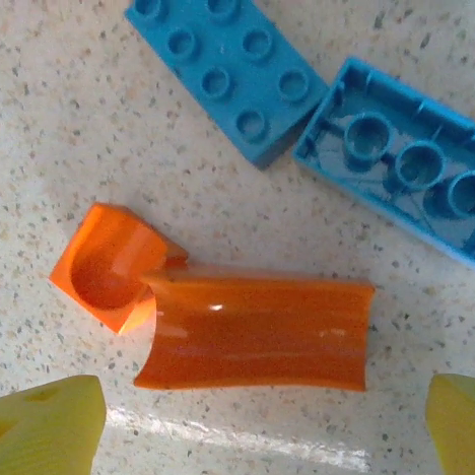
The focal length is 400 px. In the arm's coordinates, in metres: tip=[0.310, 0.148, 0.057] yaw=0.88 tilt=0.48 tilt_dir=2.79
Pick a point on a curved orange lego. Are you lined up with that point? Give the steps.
Curved orange lego: pixel (252, 330)
Spot straight below the gripper: (277, 365)
Offset right in the image ~ -0.008 m
Offset up in the image ~ 0.011 m
Image right, in the arm's axes = (cos(yaw), sin(yaw)) = (cos(0.88), sin(0.88)) = (0.637, 0.771)
Image up, in the arm's axes = (-sin(yaw), cos(yaw)) = (-0.771, 0.637)
Move = offset right * image right + offset up * image up = -0.008 * (0.637, 0.771) + 0.011 * (-0.771, 0.637) = (-0.014, 0.001) m
New position = tip + move = (0.310, 0.148) + (-0.014, 0.001) = (0.296, 0.149) m
Length of the move = sqrt((-0.014)**2 + 0.001**2) = 0.014 m
Lined up (within 0.02 m)? 0.014 < 0.02, so yes
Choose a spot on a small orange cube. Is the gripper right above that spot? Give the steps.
Small orange cube: pixel (111, 266)
Spot straight below the gripper: (277, 365)
Offset right in the image ~ -0.058 m
Offset up in the image ~ 0.029 m
Image right, in the arm's axes = (cos(yaw), sin(yaw)) = (cos(0.88), sin(0.88)) = (0.637, 0.771)
Image up, in the arm's axes = (-sin(yaw), cos(yaw)) = (-0.771, 0.637)
Move = offset right * image right + offset up * image up = -0.058 * (0.637, 0.771) + 0.029 * (-0.771, 0.637) = (-0.059, -0.026) m
New position = tip + move = (0.310, 0.148) + (-0.059, -0.026) = (0.251, 0.122) m
Length of the move = sqrt((-0.059)**2 + (-0.026)**2) = 0.064 m
Lined up (within 0.02 m)? 0.064 >= 0.02, so no
